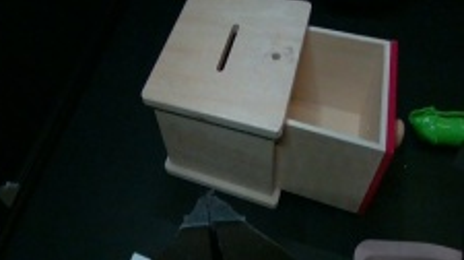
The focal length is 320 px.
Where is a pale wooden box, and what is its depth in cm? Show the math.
Pixel: (252, 102)
Opposite edges: (158, 63), (392, 137)
Span in the image = √((392 - 158)² + (137 - 63)²) = 245 px
Actual span ≈ 23.8 cm
Depth = focal length × actual span / span in the image = 320 × 23.8 / 245 = 31.1 cm
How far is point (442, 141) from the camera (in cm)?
36.4
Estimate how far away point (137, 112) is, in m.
0.50
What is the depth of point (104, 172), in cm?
45.9
